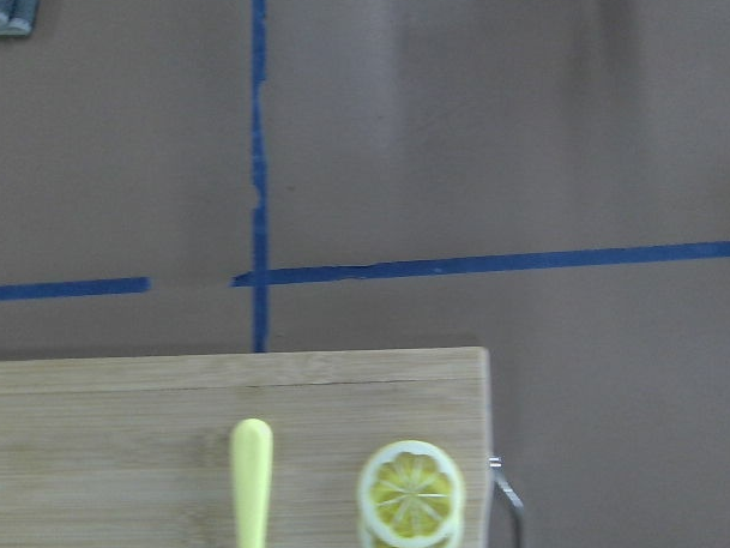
Give me the range from the camera to the spot at pixel (323, 115). Reply in plain English. Answer: 0.361 m from the camera.
The spot at pixel (278, 399) — depth? Reply in plain English. Answer: Roughly 0.333 m from the viewpoint.
What's the camera depth reading for the spot at pixel (294, 156)? Reply in plain English. Answer: Roughly 0.360 m.
How far does the camera sit from the spot at pixel (531, 64)? Reply in plain English. Answer: Around 0.358 m.
Tell me the distance between the camera and the spot at pixel (433, 131). Reply in plain English. Answer: 0.356 m.
how far the spot at pixel (531, 64) from the spot at pixel (433, 131)
Reply in plain English. Answer: 0.078 m or so.
quick q: the spot at pixel (706, 439) under 0.2 m from the cam? (Y/N) Answer: N
